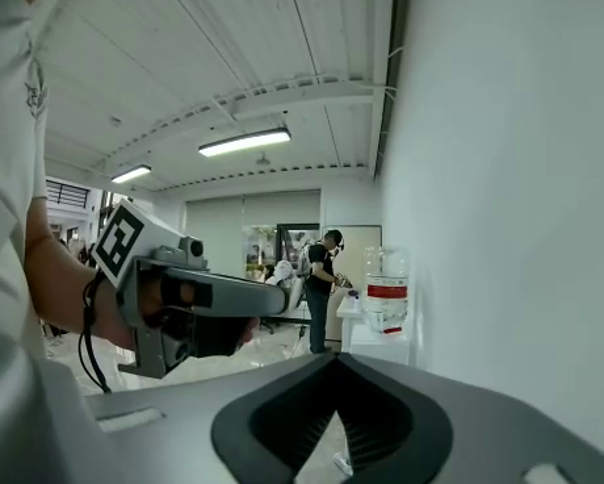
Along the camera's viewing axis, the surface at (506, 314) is 26.5 centimeters out.
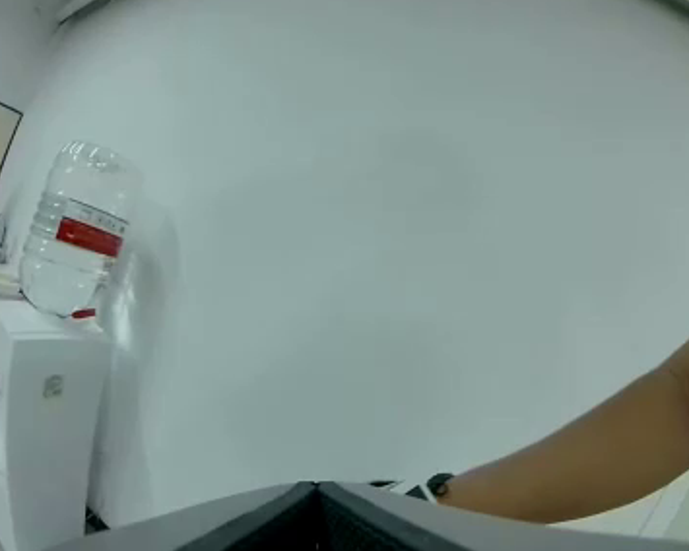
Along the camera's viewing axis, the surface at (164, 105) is 95.7 centimeters out.
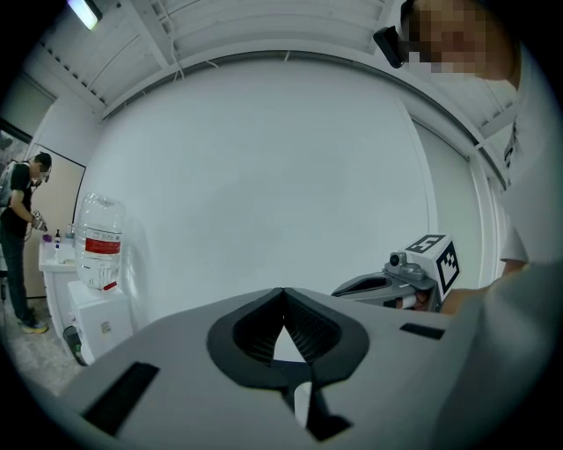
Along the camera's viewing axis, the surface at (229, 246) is 50.7 centimeters out.
